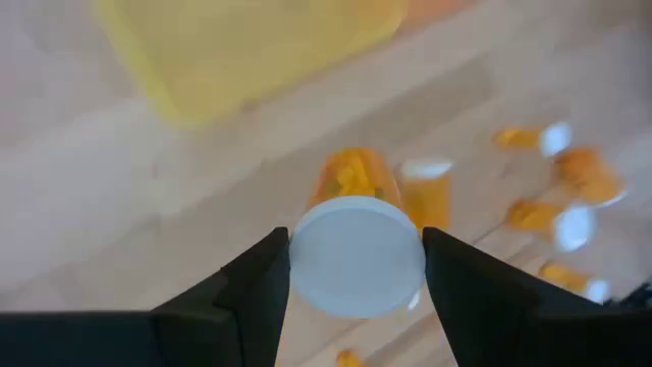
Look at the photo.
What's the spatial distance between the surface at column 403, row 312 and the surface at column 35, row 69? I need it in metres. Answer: 0.384
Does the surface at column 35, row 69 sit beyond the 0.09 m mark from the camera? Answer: Yes
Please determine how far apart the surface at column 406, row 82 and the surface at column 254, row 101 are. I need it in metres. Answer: 0.147
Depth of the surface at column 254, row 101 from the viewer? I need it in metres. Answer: 0.275
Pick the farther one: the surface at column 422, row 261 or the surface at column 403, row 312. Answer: surface at column 403, row 312
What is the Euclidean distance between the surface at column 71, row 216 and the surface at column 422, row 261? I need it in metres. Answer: 0.266
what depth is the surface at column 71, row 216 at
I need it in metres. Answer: 0.246
